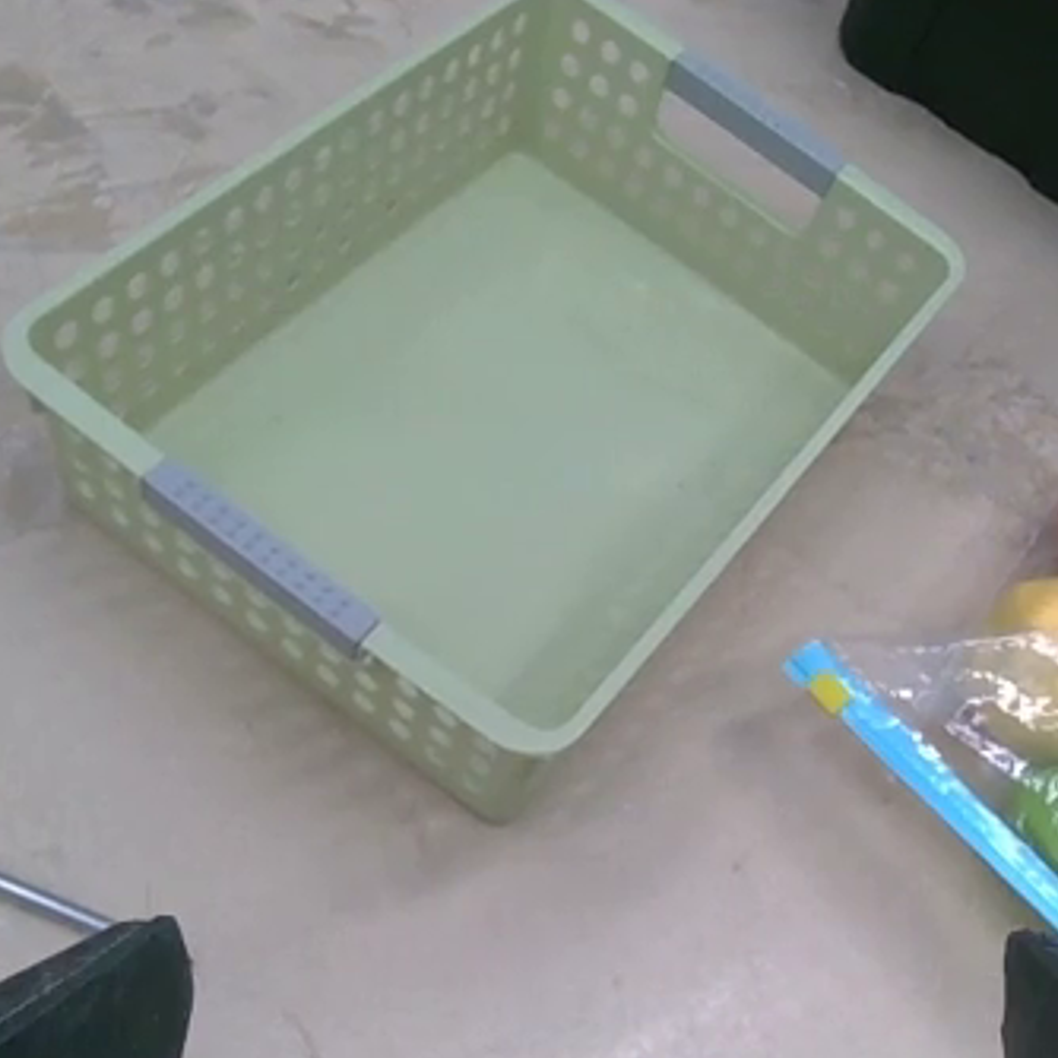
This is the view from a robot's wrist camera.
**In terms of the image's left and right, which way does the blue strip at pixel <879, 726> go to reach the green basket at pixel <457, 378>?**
left

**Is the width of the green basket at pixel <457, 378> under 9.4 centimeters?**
No

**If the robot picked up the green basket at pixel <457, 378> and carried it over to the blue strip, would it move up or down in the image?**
down

